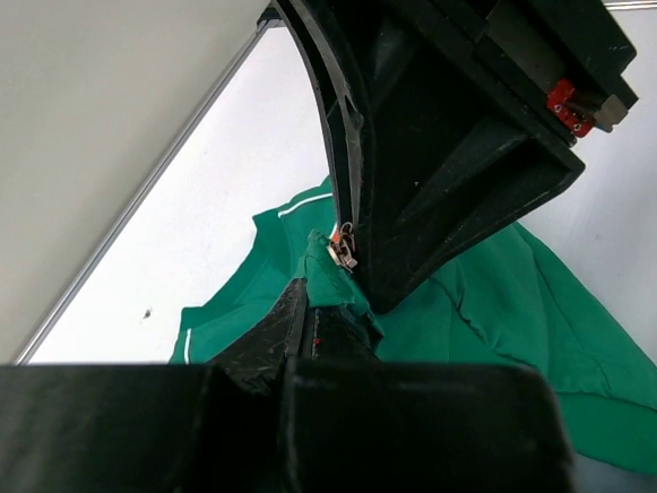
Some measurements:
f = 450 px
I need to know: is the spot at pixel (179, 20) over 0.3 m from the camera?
yes
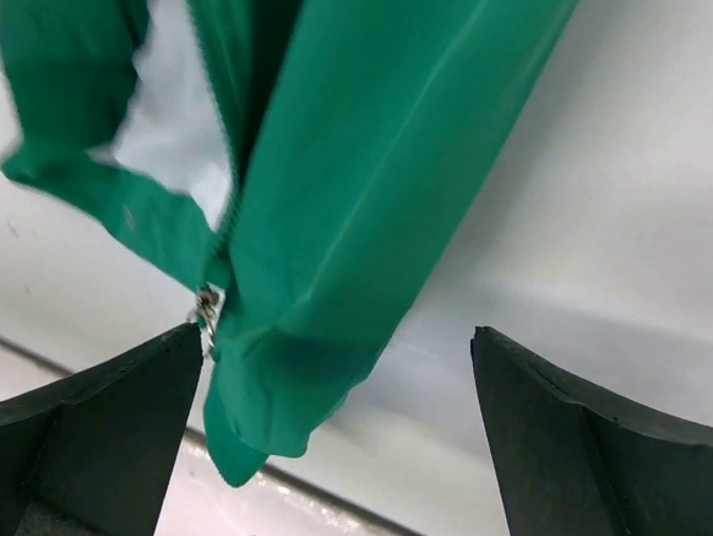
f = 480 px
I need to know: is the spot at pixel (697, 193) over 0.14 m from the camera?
yes
